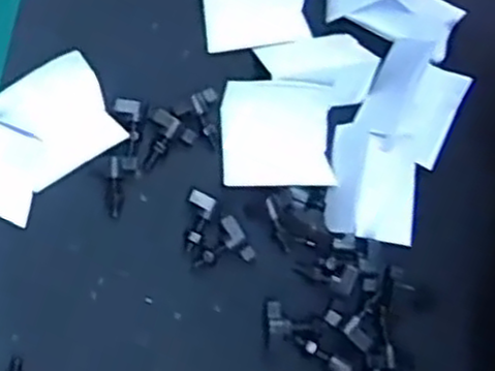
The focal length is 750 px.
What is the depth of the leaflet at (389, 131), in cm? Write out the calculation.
Endpoints: (427, 41), (355, 236)
True span ~ 11.4 cm
Apparent span = sqrt((427 - 355)**2 + (236 - 41)**2) = 208 px
Depth = focal length * true span / apparent span = 750 * 11.4 / 208 = 41.1 cm
